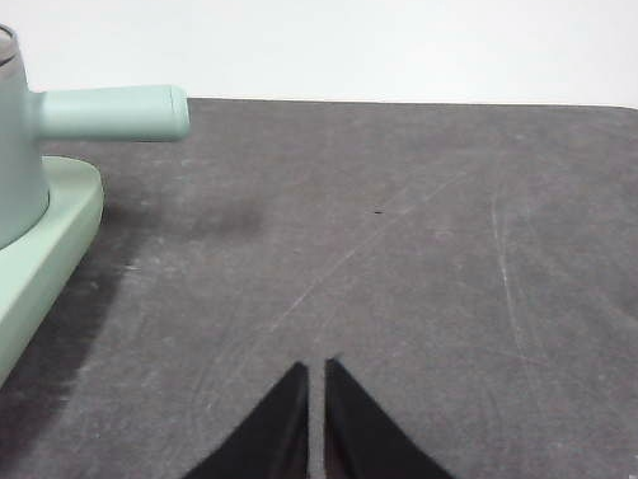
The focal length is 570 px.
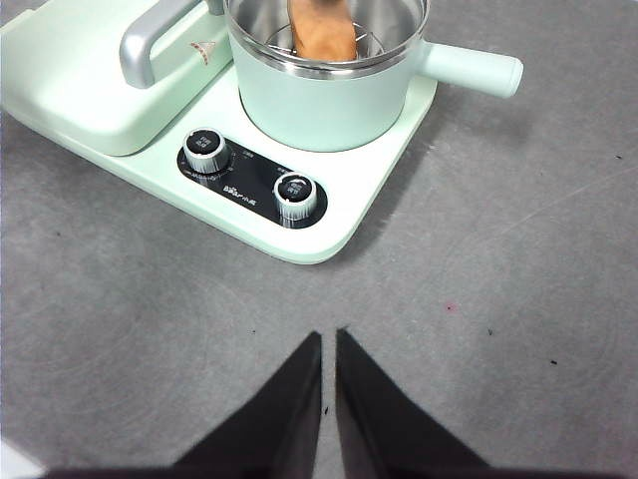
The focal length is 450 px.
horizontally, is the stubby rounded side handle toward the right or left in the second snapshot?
right
